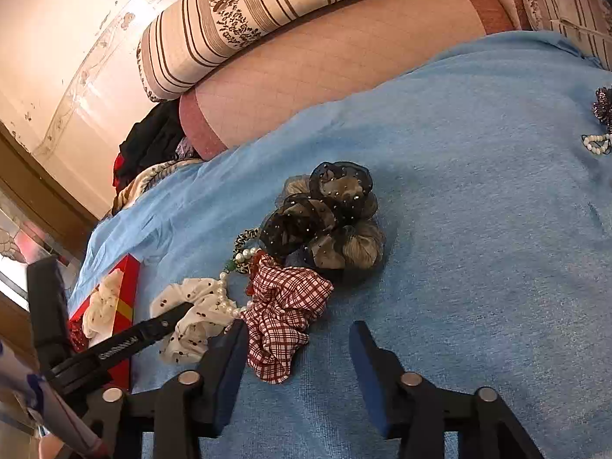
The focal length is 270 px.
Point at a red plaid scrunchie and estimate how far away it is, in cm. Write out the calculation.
Pixel: (285, 304)
Edges: (249, 365), (297, 267)
Apparent span = sqrt((297 - 249)^2 + (365 - 267)^2) = 109 px
True span ≈ 7.2 cm
Depth = focal length * true span / apparent span = 270 * 7.2 / 109 = 17.8 cm
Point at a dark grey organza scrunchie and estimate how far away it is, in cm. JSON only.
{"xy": [328, 213], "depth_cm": 17.5}
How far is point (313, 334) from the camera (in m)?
0.180
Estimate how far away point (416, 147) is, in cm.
23.2
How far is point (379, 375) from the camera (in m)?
0.080
